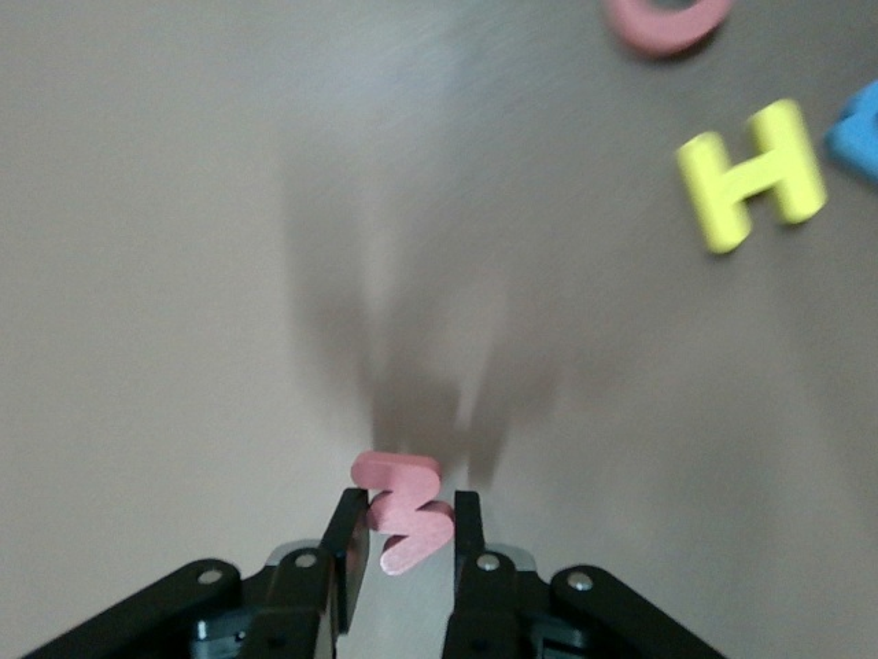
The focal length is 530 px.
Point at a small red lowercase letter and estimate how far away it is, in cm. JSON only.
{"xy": [401, 515], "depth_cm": 14.7}
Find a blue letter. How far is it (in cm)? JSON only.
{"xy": [858, 137], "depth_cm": 14.1}
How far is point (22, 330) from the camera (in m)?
0.188
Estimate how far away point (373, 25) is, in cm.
15.6
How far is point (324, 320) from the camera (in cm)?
17.4
